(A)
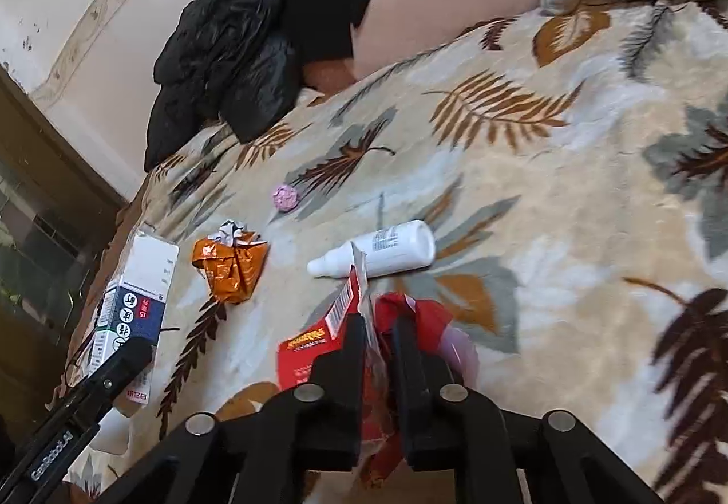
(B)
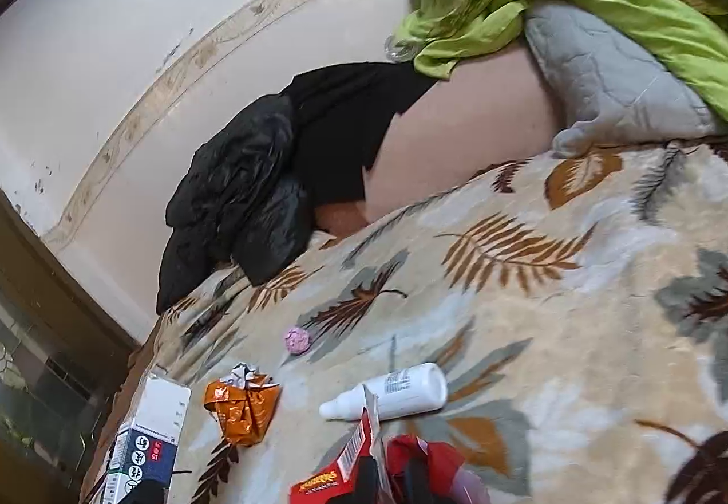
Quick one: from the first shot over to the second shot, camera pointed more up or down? up
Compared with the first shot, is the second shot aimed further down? no
